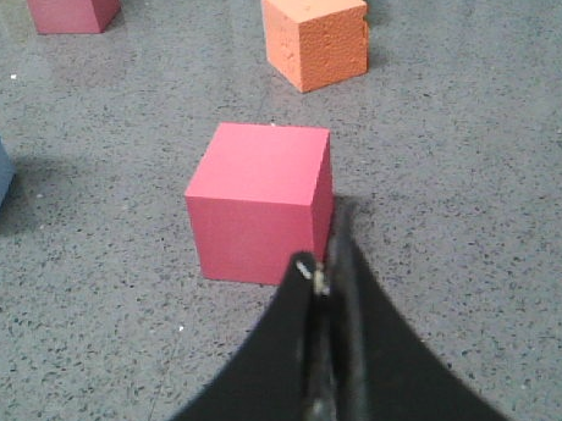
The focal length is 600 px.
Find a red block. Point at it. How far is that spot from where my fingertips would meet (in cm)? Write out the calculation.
Where the fingertips would meet: pixel (331, 296), depth ≈ 11.7 cm
Red block: pixel (259, 194), depth ≈ 28.3 cm
Forward = object depth - fingertip depth = 28.3 - 11.7 = 16.6 cm
Right of the fingertips ≈ -3.0 cm
Down from the fingertips ≈ -0.2 cm
Total distance = sqrt(forward^2 + right^2 + down^2) = sqrt(16.6^2 + (-3.0)^2 + (-0.2)^2) = 16.9 cm
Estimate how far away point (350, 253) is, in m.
0.110
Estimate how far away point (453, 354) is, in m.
0.277
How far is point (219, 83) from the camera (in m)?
0.481
